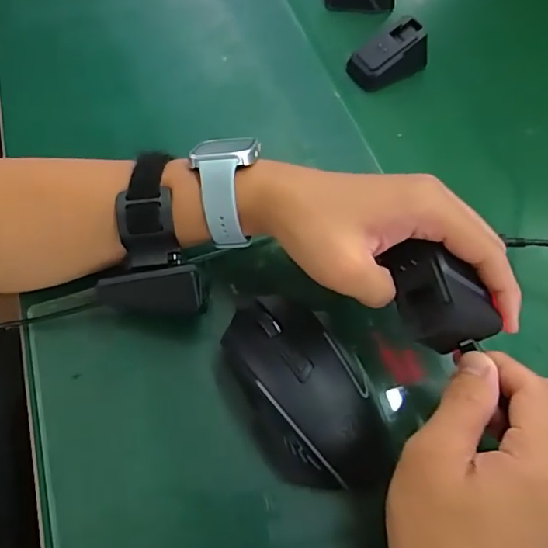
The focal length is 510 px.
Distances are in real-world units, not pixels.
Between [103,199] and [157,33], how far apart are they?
24.7cm

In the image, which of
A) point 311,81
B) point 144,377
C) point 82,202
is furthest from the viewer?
point 311,81

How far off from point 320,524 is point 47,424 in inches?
7.06

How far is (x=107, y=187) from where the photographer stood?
310mm

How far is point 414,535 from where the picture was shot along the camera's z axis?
0.260 metres

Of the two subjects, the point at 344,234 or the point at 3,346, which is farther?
the point at 3,346

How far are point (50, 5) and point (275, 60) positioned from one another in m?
0.243

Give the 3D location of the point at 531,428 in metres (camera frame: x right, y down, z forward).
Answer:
(0.114, 0.068, 0.265)

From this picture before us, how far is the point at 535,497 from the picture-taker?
246 mm

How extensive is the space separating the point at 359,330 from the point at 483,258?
4.21 inches

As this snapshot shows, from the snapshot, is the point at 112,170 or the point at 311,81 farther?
the point at 311,81

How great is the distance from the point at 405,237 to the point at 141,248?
158mm

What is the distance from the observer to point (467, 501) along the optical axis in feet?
0.831

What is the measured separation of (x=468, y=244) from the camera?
0.284 metres

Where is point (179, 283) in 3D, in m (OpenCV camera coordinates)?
(-0.060, 0.005, 0.318)

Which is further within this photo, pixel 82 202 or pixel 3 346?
pixel 3 346

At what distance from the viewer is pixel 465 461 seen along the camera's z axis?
265 mm

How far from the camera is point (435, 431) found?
0.884ft

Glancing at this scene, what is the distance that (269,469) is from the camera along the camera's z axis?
338 mm

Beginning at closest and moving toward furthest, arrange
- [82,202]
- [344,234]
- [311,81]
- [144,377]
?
1. [344,234]
2. [82,202]
3. [144,377]
4. [311,81]

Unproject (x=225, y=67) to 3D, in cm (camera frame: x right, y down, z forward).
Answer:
(-4.6, -19.4, 45.9)

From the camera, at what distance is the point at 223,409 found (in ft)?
1.157

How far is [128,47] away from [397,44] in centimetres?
25.0
